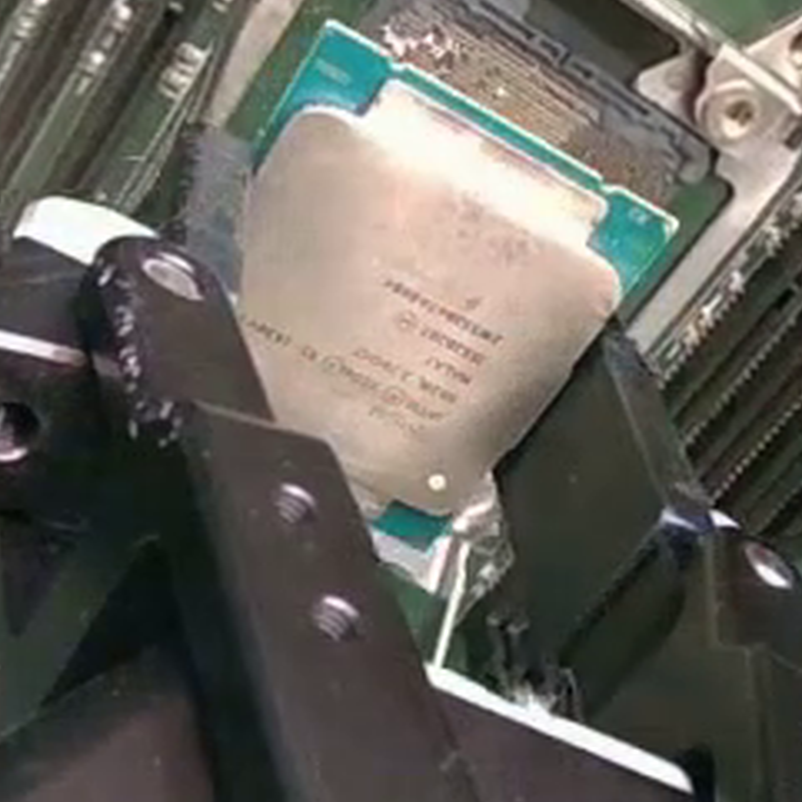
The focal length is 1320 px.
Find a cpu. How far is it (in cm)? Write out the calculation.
Location: (450, 291)
Opposite edges: (250, 202), (557, 388)
Apparent size = sqrt((557 - 250)^2 + (388 - 202)^2) = 359 px
Actual size ≈ 4.1 cm
Distance = focal length * actual size / apparent size = 1320 * 4.1 / 359 = 15.1 cm
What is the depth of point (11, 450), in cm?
10.6
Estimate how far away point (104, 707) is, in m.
0.073
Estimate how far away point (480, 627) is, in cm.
21.9
